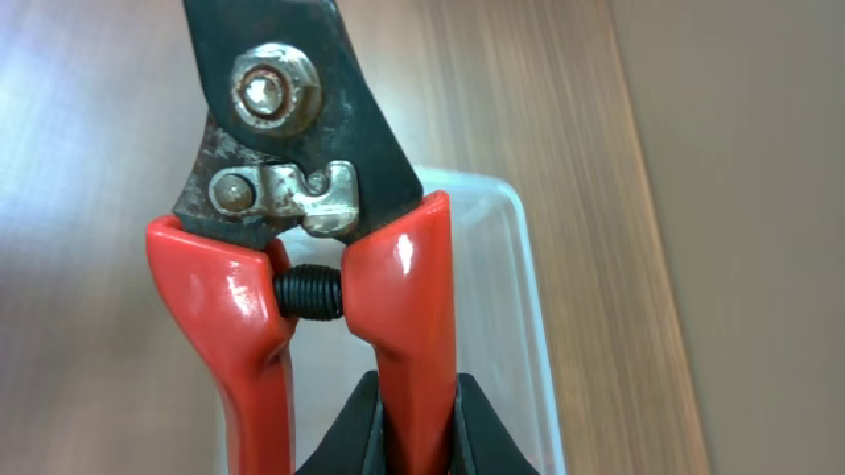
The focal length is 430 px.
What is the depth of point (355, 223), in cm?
6.8
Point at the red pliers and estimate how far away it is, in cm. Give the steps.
Position in the image: (304, 165)
Endpoints: (163, 295), (448, 208)
Size in pixels = sqrt((448 - 163)**2 + (295 - 208)**2) = 298 px
True size ~ 4.9 cm
Depth = focal length * true size / size in pixels = 430 * 4.9 / 298 = 7.1 cm
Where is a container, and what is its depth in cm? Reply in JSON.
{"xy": [503, 355], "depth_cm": 37.6}
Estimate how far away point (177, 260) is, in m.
0.069
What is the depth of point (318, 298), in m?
0.073
